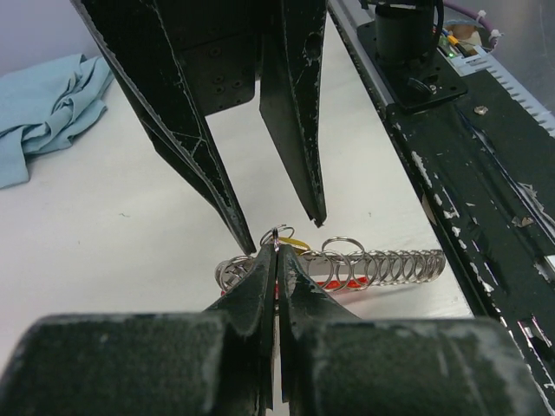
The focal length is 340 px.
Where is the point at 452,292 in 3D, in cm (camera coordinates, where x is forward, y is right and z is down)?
(24.4, 12.3, 6.2)

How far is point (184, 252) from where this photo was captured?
1.089ft

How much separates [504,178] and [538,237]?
5.9 cm

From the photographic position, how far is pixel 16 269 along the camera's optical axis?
38.3cm

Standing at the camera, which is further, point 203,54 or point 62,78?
point 62,78

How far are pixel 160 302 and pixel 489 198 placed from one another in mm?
298

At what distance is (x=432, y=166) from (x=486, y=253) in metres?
0.094

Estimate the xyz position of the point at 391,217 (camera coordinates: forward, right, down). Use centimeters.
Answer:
(29.4, 9.5, 0.9)

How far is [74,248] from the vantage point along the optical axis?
14.88 inches

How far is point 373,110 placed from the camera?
0.381 metres

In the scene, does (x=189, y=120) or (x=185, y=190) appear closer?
(x=189, y=120)

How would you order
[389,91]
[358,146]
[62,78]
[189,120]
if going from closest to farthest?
[189,120]
[358,146]
[389,91]
[62,78]

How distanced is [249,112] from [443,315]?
32.5 centimetres

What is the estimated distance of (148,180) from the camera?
0.413 m

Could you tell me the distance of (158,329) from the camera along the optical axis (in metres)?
0.033

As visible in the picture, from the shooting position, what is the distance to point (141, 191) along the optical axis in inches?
15.91

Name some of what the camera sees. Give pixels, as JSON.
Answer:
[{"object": "thin keyring", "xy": [276, 235]}, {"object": "silver chain", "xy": [386, 264]}]

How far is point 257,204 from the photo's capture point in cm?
34.3
